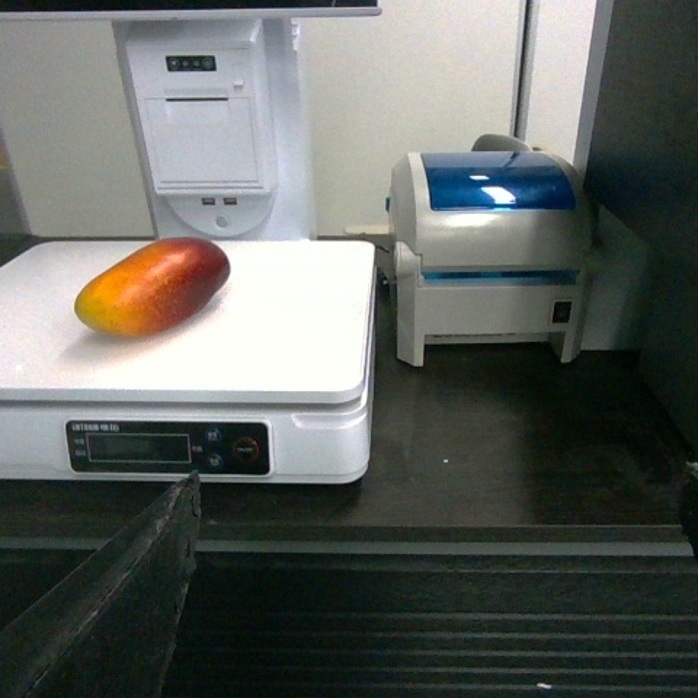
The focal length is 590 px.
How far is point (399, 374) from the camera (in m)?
0.559
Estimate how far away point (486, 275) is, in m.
0.519
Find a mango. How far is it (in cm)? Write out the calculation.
Location: (166, 282)
Endpoints: (93, 328), (219, 247)
Apparent size = sqrt((219 - 93)**2 + (328 - 247)**2) = 150 px
True size ~ 11.1 cm
Distance = focal length * true size / apparent size = 590 * 11.1 / 150 = 43.7 cm
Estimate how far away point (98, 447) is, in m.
0.374
